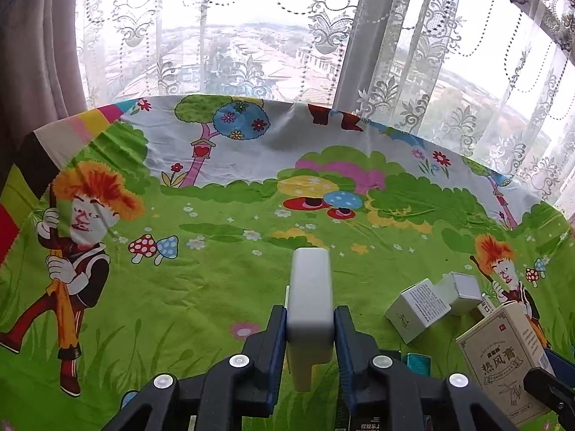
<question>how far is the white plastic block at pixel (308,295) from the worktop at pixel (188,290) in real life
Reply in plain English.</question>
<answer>153 millimetres</answer>
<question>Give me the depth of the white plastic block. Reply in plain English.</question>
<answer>I'd estimate 120 millimetres.</answer>
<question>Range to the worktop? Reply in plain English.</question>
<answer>221 millimetres, roughly.</answer>
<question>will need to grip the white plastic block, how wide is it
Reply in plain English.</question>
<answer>22 millimetres or so.</answer>
